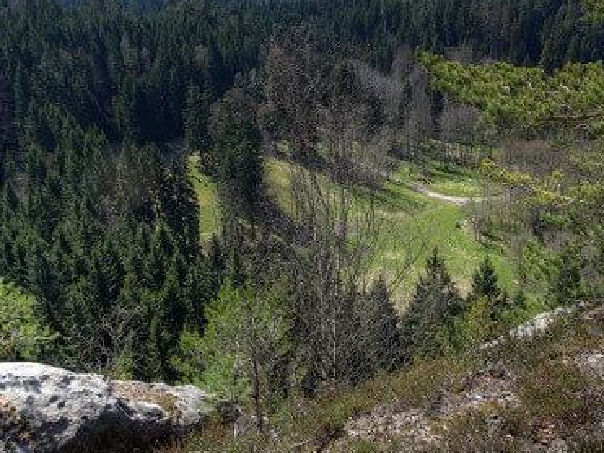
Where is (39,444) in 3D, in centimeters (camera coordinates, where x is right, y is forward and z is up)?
(-393, 821, -322)

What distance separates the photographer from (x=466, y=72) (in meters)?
8.90

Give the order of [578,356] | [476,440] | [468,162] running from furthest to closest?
[468,162], [578,356], [476,440]

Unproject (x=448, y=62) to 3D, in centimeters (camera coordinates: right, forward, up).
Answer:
(252, 896, 283)

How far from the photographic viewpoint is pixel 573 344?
26.4 feet

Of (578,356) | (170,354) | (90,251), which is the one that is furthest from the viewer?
(90,251)

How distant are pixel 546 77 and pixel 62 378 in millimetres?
9637

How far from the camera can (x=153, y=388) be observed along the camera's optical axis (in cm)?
1157

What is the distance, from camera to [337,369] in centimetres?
1483

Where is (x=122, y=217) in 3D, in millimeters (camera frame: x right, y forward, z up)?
(-17046, 50422, 1013)

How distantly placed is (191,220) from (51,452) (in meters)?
48.9

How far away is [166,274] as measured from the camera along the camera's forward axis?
36.7 m

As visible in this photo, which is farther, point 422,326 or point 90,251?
point 90,251

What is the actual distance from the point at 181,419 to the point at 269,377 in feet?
15.0

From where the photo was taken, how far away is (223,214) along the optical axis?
184ft

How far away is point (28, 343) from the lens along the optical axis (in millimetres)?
8482

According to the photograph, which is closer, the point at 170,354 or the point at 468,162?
the point at 170,354

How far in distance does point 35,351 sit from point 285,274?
8.31 meters

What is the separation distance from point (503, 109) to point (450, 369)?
408cm

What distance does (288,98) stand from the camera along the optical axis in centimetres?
1288

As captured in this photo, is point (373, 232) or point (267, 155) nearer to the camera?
point (373, 232)

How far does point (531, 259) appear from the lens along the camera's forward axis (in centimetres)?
1006

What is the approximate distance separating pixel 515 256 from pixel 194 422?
42571mm
